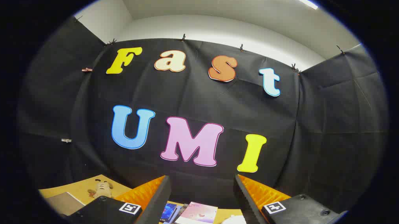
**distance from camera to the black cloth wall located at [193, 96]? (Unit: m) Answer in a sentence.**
The z-distance from the camera to the black cloth wall located at [193, 96] is 0.801m.

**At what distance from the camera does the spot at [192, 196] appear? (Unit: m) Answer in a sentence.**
The estimated depth of the spot at [192, 196] from the camera is 0.660m.

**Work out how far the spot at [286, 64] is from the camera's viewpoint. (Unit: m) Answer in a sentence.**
The distance between the lens and the spot at [286, 64] is 0.876m.

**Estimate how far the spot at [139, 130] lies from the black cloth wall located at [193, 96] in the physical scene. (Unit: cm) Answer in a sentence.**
The segment joining the black cloth wall located at [193, 96] and the spot at [139, 130] has a length of 43.0cm.

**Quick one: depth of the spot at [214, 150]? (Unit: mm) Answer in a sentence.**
The spot at [214, 150] lies at roughly 729mm from the camera.

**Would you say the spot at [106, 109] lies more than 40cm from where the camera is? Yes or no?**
yes

